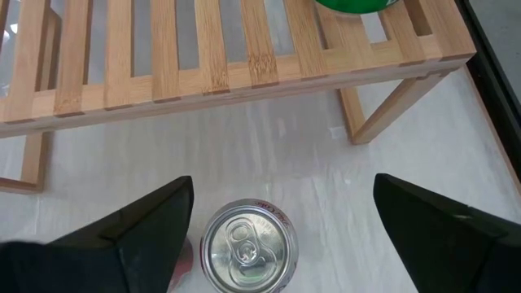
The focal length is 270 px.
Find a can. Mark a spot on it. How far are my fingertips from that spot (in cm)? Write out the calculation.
Where the fingertips would meet: pixel (284, 190), depth ≈ 10.9 cm
Can: pixel (248, 251), depth ≈ 15.7 cm
Forward = object depth − fingertip depth = 15.7 − 10.9 = 4.8 cm
Right of the fingertips ≈ -1.6 cm
Down from the fingertips ≈ 4.5 cm
Straight-line distance = √(forward² + right² + down²) = √(4.8² + (-1.6)² + 4.5²) = 6.8 cm
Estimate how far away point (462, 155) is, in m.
0.291
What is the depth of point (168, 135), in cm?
31.6
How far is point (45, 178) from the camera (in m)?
0.304
